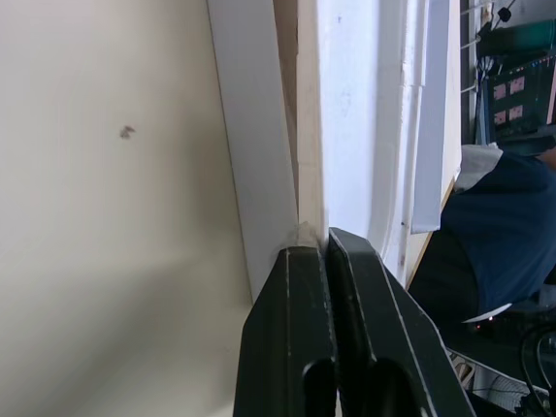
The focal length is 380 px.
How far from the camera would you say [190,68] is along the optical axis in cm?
10.4

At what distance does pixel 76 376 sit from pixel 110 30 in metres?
0.08

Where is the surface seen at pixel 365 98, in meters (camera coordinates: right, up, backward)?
(0.035, 0.044, -0.154)

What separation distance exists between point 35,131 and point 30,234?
0.02 meters

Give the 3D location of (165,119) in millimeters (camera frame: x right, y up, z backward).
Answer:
(-29, 23, -99)

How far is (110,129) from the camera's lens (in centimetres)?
8.8

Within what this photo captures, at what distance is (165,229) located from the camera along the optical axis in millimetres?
102

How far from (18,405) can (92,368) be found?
0.01 metres

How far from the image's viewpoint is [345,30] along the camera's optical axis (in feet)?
0.46

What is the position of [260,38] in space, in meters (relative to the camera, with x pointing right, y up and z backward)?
(-0.005, 0.047, -0.106)

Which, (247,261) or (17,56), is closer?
(17,56)

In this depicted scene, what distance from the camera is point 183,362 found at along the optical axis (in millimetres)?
110

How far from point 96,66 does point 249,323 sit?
0.07 meters

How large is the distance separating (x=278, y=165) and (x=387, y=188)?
7.3cm

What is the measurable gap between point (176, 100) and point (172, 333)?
0.06 m

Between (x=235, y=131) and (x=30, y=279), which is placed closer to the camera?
(x=30, y=279)

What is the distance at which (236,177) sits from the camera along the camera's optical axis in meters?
0.12

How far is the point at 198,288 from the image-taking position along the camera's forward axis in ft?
0.37

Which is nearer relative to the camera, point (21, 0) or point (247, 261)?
point (21, 0)

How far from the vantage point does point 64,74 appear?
78 mm

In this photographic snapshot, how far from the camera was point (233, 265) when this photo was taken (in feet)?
0.41
